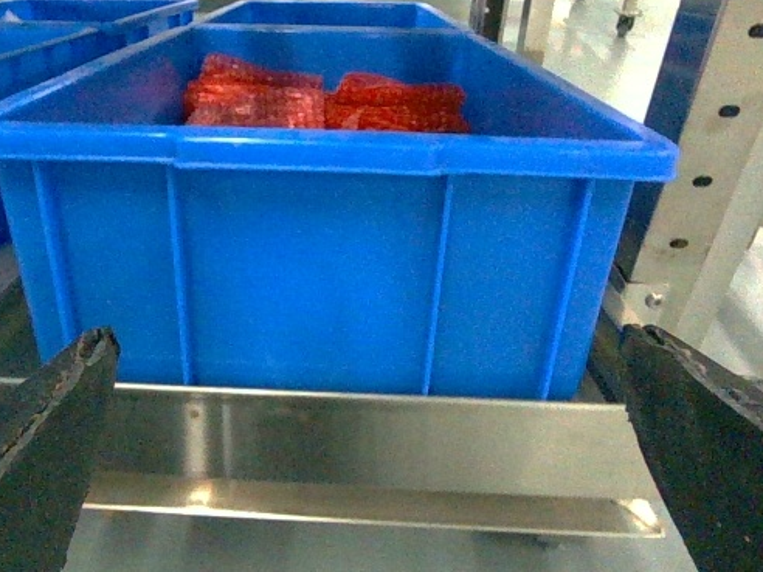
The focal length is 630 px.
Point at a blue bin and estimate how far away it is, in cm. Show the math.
Position in the image: (314, 231)
Opposite edges: (0, 183), (627, 207)
Apparent size = sqrt((627 - 0)^2 + (207 - 183)^2) = 627 px
True size ≈ 32.0 cm
Depth = focal length * true size / apparent size = 630 * 32.0 / 627 = 32.2 cm
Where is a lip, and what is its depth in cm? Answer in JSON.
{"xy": [314, 152], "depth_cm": 29.3}
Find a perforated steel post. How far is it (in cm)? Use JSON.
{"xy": [732, 92], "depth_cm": 38.5}
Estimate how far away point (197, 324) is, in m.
0.35
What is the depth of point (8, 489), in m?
0.07
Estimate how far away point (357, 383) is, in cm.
36.0
